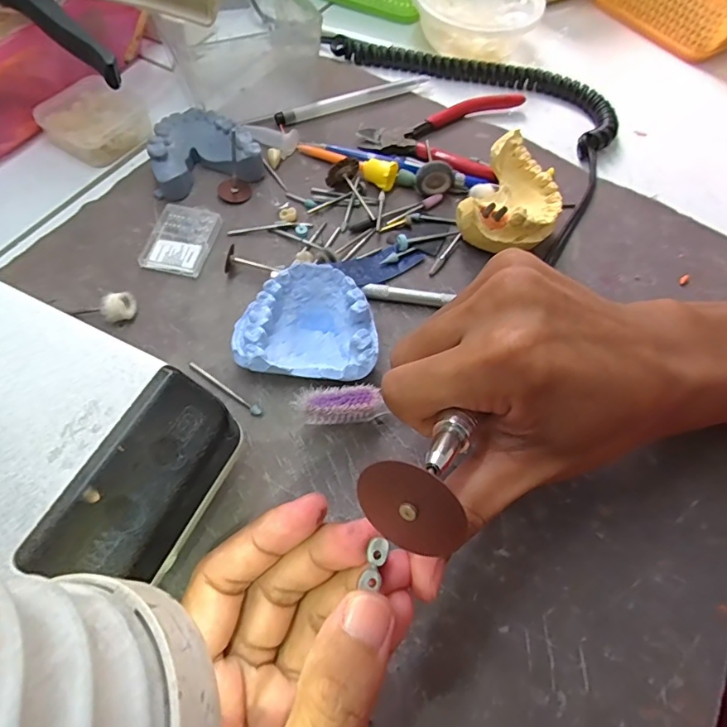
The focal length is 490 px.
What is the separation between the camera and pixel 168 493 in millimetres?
173

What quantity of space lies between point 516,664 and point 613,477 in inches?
3.71

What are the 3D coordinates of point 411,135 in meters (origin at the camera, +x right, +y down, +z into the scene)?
(0.034, -0.161, 0.333)

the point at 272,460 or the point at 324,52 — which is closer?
the point at 272,460

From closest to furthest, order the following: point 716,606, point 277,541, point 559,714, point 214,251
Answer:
point 277,541 → point 559,714 → point 716,606 → point 214,251

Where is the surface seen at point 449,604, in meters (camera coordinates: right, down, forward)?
(0.036, 0.100, 0.210)

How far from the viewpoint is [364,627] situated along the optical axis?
0.448 ft

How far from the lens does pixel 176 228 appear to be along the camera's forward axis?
0.286 m

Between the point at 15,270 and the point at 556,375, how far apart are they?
0.950ft

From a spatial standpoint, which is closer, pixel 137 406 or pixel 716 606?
pixel 137 406

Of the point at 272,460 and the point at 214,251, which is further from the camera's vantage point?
the point at 214,251

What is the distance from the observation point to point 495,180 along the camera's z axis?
30.6 cm

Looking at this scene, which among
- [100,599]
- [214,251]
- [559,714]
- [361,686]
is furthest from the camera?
[214,251]

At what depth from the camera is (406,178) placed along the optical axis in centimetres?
31.2

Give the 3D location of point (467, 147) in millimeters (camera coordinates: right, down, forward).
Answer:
(76, -157, 343)

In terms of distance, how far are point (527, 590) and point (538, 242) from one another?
7.36 inches

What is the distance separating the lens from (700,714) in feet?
0.651

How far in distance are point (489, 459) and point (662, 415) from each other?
72 mm

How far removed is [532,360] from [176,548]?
0.488 feet

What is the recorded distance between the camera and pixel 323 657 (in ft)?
0.434

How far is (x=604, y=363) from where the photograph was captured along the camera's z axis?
16.3 centimetres

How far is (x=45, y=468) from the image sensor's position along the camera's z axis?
0.158m

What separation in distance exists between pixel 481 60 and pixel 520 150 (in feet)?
0.461
